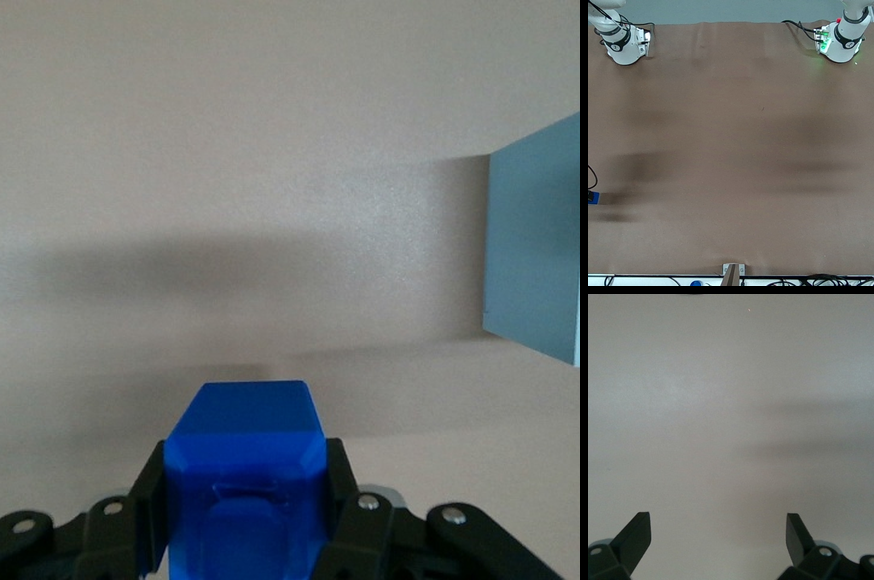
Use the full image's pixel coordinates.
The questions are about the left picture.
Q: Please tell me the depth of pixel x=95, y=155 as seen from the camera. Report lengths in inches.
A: 9.2 inches.
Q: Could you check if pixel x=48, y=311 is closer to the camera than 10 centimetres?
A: No.
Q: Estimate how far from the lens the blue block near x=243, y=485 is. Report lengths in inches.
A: 5.1 inches.
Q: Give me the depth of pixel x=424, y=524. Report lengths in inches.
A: 4.2 inches.
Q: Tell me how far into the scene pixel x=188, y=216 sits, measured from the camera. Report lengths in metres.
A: 0.236 metres.
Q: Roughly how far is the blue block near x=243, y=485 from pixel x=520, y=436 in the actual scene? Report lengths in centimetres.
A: 18.2 centimetres.
